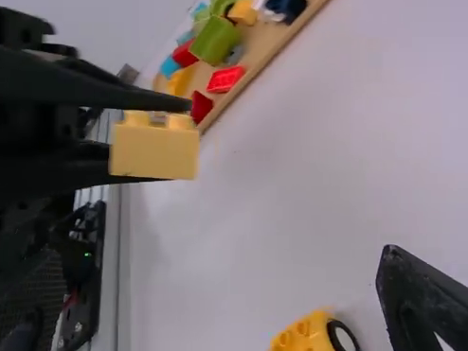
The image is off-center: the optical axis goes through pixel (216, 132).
Q: Could you estimate how far the yellow car is from the gripper's fingertips in each direction? Please give signed x, y, z in cm, where the axes are x right, y up, z backward.
A: (6.2, -9.2, -13.5)
Q: Measured from the gripper fingertips, where does the dark wheel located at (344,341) sit? Use cm and the camera axes x right, y up, z backward, and give x, y, z.
A: (8.2, -10.1, -14.4)
